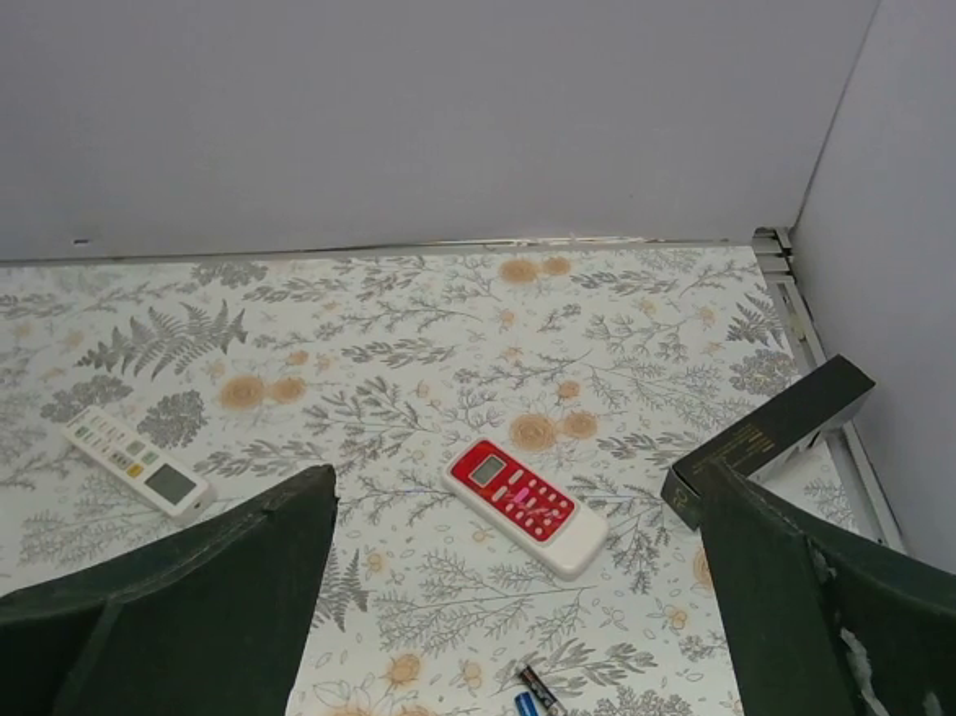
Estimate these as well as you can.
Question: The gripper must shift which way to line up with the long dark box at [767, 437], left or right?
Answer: right

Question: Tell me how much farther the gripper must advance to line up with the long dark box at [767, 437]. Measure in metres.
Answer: 0.204

